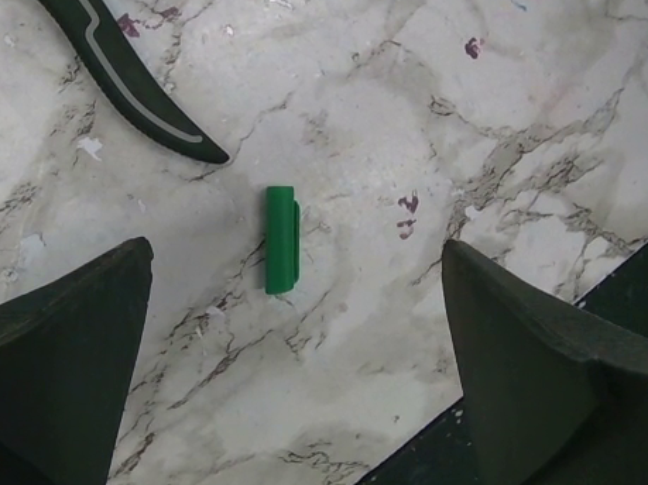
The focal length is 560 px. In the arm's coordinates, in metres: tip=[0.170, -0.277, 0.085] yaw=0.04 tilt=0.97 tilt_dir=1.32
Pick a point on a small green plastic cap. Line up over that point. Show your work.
Small green plastic cap: at (283, 212)
Going straight down, the gripper lands at: (233, 237)
Error right in the image ≈ 0.017 m
Error up in the image ≈ 0.010 m
Image right, in the arm's axes = (cos(yaw), sin(yaw)) = (cos(0.04), sin(0.04)) = (0.999, 0.040)
Image up, in the arm's axes = (-sin(yaw), cos(yaw)) = (-0.040, 0.999)
Move = error right × image right + error up × image up = 0.017 × (0.999, 0.040) + 0.010 × (-0.040, 0.999) = (0.017, 0.011) m
Target = tip + move = (0.170, -0.277) + (0.017, 0.011) = (0.187, -0.266) m
Length of the move = √(0.017² + 0.011²) = 0.02025 m
Lined up before the move (within 0.02 m)? 0.02025 ≥ 0.02, so no
